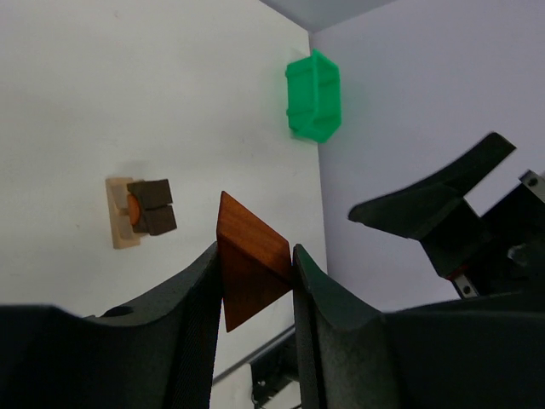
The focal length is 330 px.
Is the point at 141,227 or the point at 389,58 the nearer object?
the point at 141,227

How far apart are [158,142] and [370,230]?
578 millimetres

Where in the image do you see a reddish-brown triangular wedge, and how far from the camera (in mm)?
[249, 256], 123 mm

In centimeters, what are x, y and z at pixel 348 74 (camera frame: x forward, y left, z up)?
(84.1, -19.6, 33.5)

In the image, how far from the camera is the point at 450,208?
25.6 cm

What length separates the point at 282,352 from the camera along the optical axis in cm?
68.0

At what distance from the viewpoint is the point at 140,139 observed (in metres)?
0.458

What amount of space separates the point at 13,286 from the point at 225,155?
1.170 feet

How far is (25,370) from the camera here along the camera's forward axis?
0.100ft

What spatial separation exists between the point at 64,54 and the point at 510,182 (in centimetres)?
78.4

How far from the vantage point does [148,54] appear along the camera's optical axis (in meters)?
0.472

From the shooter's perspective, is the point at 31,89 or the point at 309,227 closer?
the point at 31,89

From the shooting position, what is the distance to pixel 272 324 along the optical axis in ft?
2.240

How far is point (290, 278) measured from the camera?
0.099 metres

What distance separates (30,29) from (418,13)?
2.415 ft

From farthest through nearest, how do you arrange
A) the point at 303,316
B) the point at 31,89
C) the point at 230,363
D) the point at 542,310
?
1. the point at 230,363
2. the point at 31,89
3. the point at 542,310
4. the point at 303,316

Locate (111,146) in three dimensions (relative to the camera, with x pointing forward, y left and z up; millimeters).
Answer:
(425, 205, 77)

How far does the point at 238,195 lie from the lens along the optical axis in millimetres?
614
